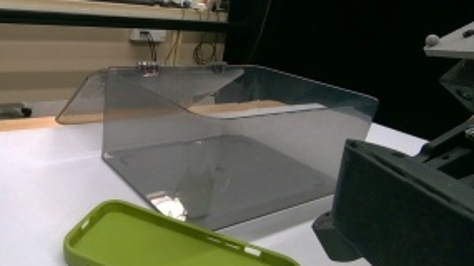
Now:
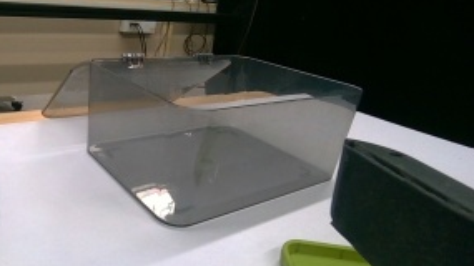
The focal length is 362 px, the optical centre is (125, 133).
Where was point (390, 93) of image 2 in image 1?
[403, 104]
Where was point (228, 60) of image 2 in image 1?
[241, 70]
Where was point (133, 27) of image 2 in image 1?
[144, 35]
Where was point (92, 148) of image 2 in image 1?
[106, 155]
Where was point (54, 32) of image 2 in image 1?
[65, 40]
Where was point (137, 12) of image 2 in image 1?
[147, 20]
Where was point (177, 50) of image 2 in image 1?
[186, 59]
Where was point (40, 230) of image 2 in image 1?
[55, 235]
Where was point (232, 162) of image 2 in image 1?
[246, 170]
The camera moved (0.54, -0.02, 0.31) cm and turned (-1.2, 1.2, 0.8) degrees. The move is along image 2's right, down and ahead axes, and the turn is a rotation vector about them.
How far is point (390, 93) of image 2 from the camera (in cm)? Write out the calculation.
Match in image 1: (403, 104)
Lens distortion: small
Corrected for the turn = (403, 104) rotated by (1.2, -1.2, -0.8) degrees = (391, 93)
Disparity in x = 391 - 390 = 1 px, too small to triangulate
Depth ≈ 108.9 cm
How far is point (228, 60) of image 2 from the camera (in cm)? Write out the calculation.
Match in image 1: (241, 70)
Lens distortion: small
Corrected for the turn = (241, 70) rotated by (1.2, -1.2, -0.8) degrees = (232, 61)
Disparity in x = 232 - 228 = 4 px, too small to triangulate
Depth ≈ 47.1 cm
